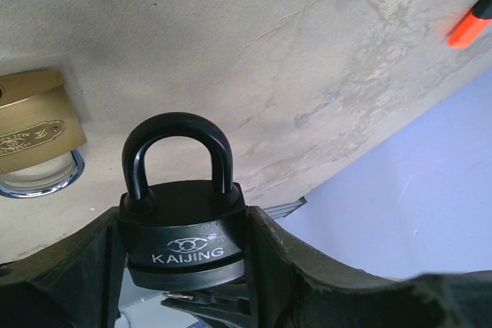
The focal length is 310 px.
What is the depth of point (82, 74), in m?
0.153
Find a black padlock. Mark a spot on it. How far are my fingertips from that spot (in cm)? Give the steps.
Where the fingertips would meet: pixel (187, 210), depth ≈ 14.8 cm
Black padlock: pixel (181, 216), depth ≈ 12.1 cm
Forward = object depth - fingertip depth = 12.1 - 14.8 = -2.7 cm
Right of the fingertips ≈ -0.1 cm
Down from the fingertips ≈ -0.2 cm
Distance = sqrt(forward^2 + right^2 + down^2) = sqrt((-2.7)^2 + (-0.1)^2 + (-0.2)^2) = 2.7 cm
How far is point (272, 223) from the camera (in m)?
0.113
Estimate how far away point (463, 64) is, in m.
0.410
